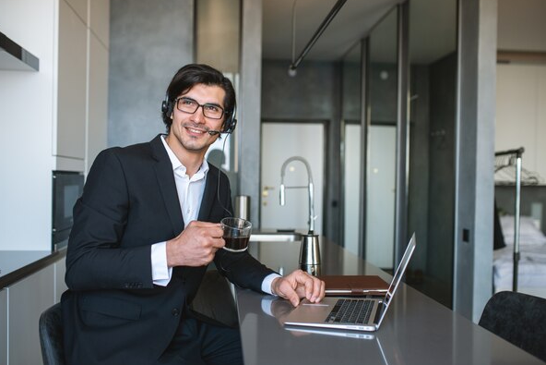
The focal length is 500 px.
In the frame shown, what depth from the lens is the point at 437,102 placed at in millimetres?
4167

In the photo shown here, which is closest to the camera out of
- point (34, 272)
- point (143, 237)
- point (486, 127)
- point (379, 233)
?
point (143, 237)

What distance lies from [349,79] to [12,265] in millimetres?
5362

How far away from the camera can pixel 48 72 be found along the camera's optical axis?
8.95 ft

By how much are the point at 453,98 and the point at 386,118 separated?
153 centimetres

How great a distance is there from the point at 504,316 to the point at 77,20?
9.35 feet

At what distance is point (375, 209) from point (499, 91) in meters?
1.83

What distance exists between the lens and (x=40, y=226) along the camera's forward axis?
270cm

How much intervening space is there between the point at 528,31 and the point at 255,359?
16.4 ft

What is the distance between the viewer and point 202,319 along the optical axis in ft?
5.49

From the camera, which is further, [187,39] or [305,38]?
[305,38]

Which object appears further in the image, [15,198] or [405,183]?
[405,183]

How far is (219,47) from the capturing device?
404 cm

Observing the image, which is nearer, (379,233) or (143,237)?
(143,237)

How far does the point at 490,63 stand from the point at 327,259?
6.35 feet

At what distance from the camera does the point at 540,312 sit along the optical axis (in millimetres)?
1332

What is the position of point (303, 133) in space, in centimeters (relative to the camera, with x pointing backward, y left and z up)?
(-724, -45, 70)

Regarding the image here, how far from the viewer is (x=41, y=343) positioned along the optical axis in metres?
1.22

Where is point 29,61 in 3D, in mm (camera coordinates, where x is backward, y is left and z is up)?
(-2531, 1230, 611)

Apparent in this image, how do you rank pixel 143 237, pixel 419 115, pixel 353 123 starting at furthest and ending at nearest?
pixel 353 123, pixel 419 115, pixel 143 237

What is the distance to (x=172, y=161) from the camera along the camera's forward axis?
1647 millimetres

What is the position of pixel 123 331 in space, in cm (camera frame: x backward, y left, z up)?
(-138, 42, -41)

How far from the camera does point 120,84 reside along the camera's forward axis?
397cm
